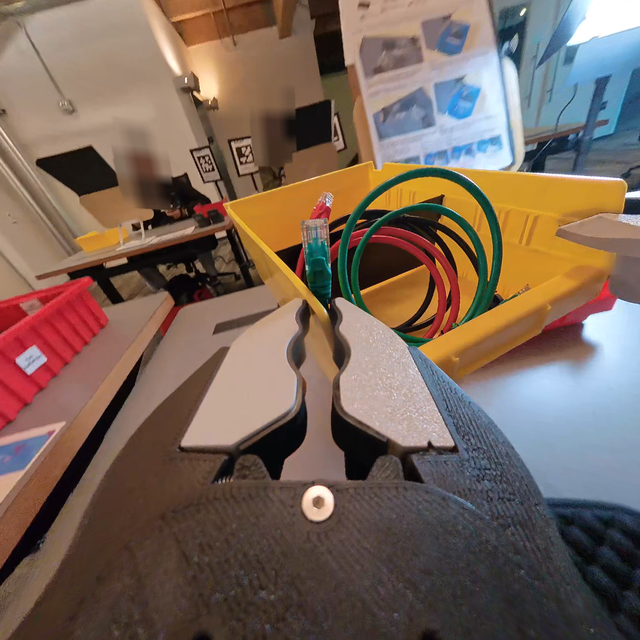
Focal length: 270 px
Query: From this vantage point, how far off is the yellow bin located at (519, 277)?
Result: About 233mm.
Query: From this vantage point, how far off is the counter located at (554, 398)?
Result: About 298mm.
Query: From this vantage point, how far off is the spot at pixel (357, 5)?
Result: About 526mm.
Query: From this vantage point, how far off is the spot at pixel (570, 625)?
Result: About 38mm.
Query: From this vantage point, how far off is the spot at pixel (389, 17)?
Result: About 530mm.
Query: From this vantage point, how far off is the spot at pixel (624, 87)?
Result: About 4226mm.
